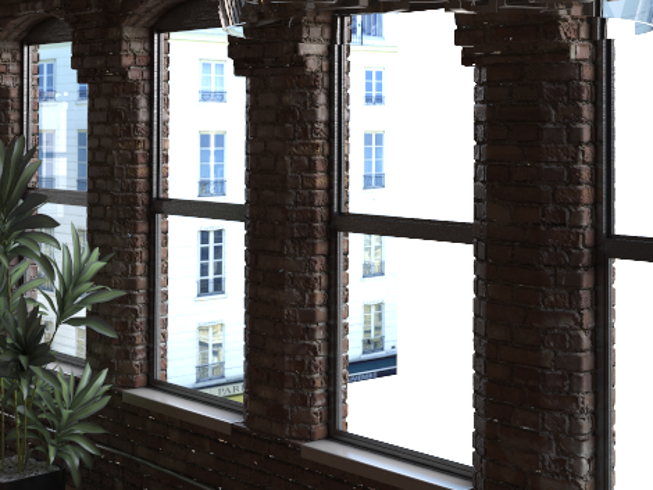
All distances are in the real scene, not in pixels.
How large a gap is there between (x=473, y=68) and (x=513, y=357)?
3.96 ft

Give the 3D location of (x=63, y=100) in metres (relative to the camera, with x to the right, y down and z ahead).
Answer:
(-1.64, -0.90, 7.56)

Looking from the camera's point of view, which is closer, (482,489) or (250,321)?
(482,489)

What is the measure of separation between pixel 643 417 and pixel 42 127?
4.52 m

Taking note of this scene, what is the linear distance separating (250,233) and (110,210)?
1235mm

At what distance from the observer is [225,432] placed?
20.3 ft

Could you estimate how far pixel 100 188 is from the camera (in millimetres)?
6931

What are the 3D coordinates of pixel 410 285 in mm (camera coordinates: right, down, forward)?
(365, 171, 5458)

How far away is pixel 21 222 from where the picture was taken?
6302mm

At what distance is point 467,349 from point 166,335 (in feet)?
7.09

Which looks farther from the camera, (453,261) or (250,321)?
(250,321)

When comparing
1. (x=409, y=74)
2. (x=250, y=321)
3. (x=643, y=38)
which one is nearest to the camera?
(x=643, y=38)

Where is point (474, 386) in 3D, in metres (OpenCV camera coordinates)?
(0.59, 0.56, 5.09)

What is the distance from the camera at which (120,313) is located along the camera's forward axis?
6.89 meters

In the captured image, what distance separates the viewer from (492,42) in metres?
2.58

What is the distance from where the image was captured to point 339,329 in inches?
229

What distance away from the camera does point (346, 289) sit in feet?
18.9

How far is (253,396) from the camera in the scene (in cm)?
602

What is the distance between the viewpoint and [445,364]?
534 centimetres

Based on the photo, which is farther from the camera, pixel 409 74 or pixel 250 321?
pixel 250 321

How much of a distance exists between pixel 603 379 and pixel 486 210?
77 cm

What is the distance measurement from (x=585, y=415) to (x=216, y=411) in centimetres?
226

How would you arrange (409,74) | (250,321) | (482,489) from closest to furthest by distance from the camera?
(482,489) < (409,74) < (250,321)
